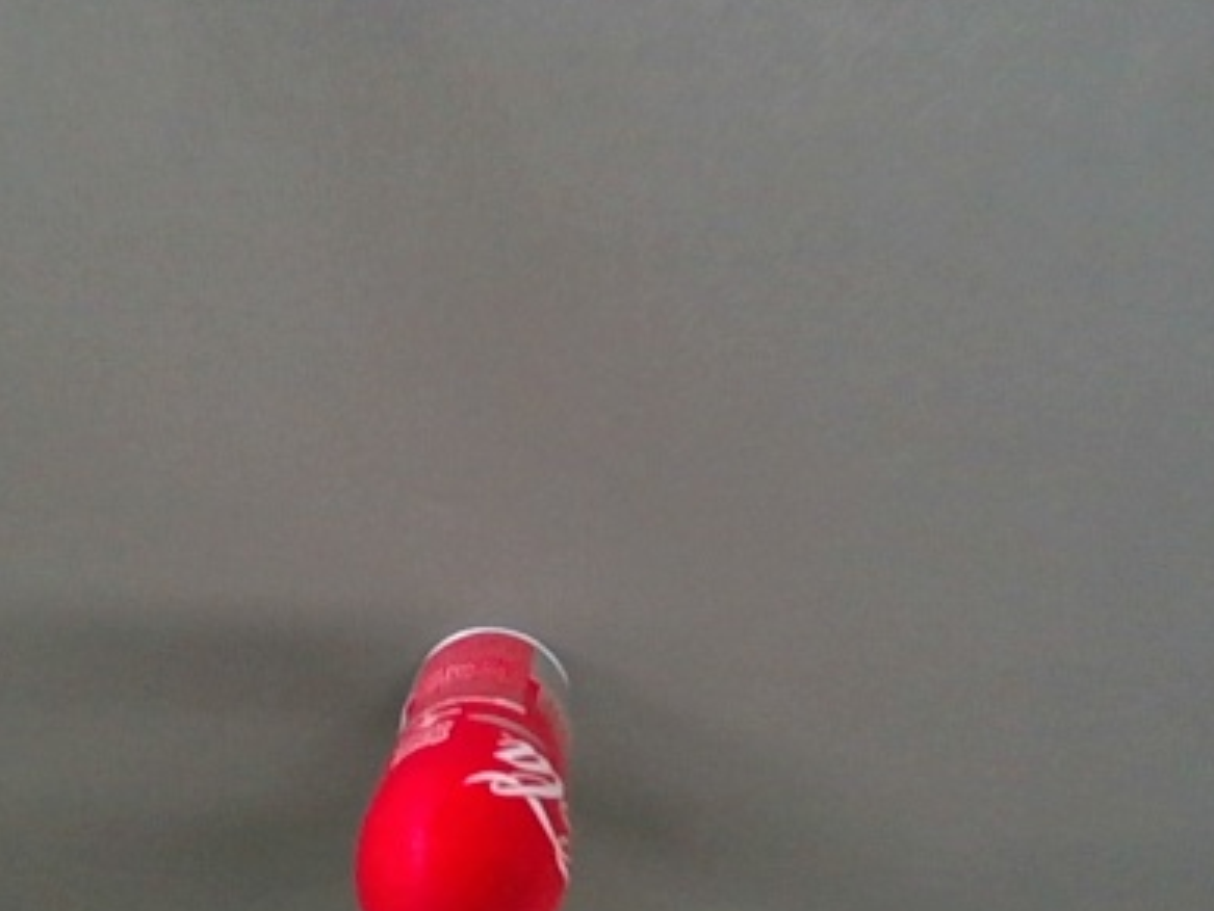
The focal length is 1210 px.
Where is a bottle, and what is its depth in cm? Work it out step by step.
Location: (463, 859)
Endpoints: (356, 878), (565, 881)
Apparent size = sqrt((565 - 356)^2 + (881 - 878)^2) = 209 px
Actual size ≈ 4.3 cm
Depth = focal length * actual size / apparent size = 1210 * 4.3 / 209 = 24.9 cm
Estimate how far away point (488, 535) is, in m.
0.371
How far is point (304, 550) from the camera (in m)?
0.374
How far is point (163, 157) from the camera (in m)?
0.344
